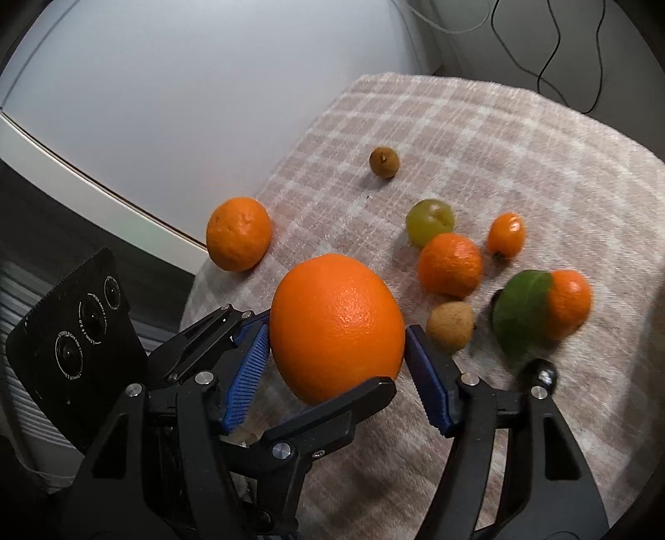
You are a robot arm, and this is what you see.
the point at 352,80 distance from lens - 0.334 meters.
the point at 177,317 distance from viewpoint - 0.330 meters.
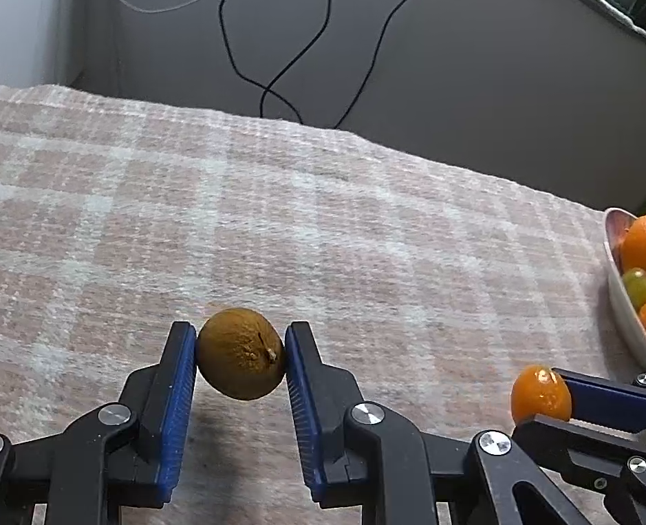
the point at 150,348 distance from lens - 0.138 meters.
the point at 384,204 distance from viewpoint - 0.234 meters.
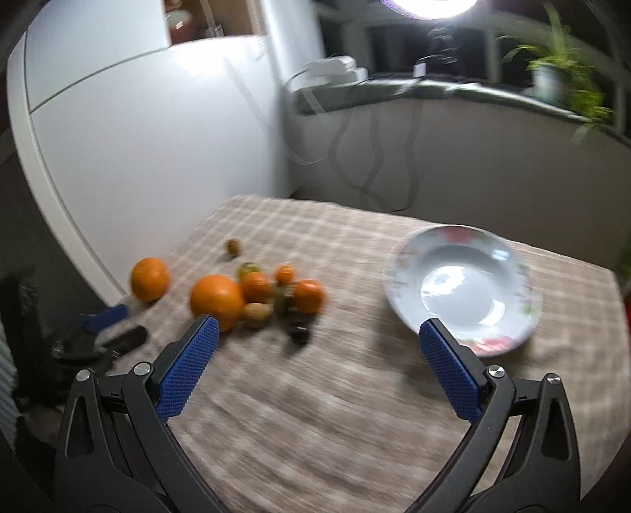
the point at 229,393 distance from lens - 0.201 meters.
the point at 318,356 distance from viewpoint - 0.224 meters.
